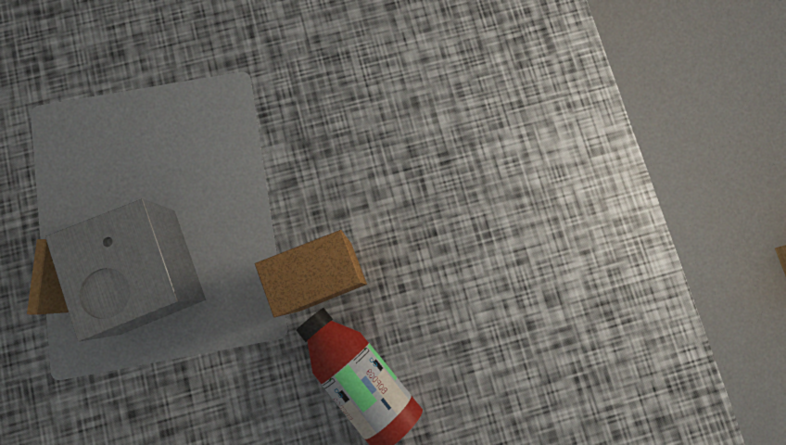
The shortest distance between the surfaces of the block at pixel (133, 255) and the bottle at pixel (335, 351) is 9.2 centimeters.
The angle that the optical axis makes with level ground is 82°.
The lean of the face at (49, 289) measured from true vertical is 0°.
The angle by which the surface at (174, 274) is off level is 90°.
